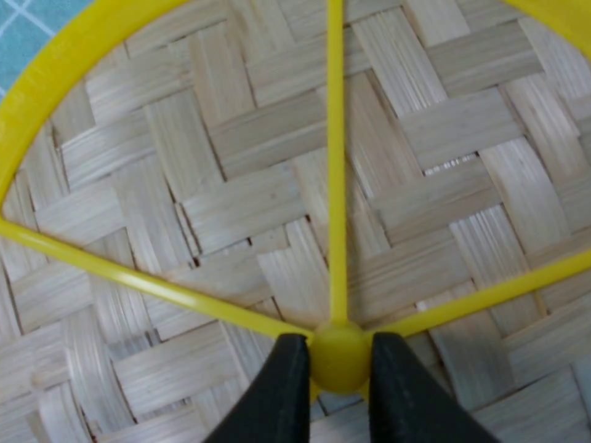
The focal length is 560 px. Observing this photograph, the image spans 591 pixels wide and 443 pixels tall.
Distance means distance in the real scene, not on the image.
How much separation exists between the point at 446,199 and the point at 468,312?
0.028 meters

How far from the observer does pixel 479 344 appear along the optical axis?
0.432 feet

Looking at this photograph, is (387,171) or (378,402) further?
(387,171)

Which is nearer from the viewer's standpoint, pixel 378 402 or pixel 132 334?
pixel 378 402

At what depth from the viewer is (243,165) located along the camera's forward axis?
0.470 ft

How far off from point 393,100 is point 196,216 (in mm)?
58

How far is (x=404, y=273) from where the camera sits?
5.34 inches

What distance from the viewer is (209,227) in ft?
0.462

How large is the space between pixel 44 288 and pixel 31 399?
0.094 feet

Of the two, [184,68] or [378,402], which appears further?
[184,68]

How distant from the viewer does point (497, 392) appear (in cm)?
12.9

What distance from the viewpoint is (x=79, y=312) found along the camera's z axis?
0.145 meters

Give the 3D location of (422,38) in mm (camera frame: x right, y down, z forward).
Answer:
(33, -48, 146)

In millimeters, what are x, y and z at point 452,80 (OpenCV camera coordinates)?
(40, -36, 143)

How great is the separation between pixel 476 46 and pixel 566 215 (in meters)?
0.049

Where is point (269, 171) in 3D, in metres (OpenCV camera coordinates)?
(-0.006, -0.013, 0.142)

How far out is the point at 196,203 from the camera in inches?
5.60

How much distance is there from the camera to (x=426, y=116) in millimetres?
141

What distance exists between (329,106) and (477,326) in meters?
0.066

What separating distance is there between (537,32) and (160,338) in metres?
0.125

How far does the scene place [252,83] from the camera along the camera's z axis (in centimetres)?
14.8
